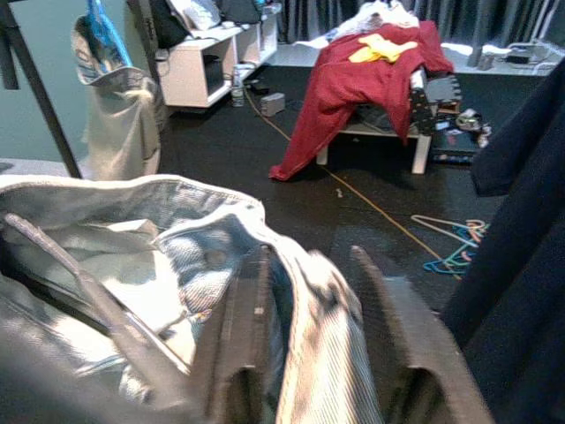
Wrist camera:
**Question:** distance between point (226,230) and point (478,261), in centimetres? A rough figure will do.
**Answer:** 57 centimetres.

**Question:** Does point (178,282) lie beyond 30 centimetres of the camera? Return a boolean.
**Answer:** False

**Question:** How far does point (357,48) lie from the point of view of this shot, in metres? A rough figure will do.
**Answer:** 1.48 metres.

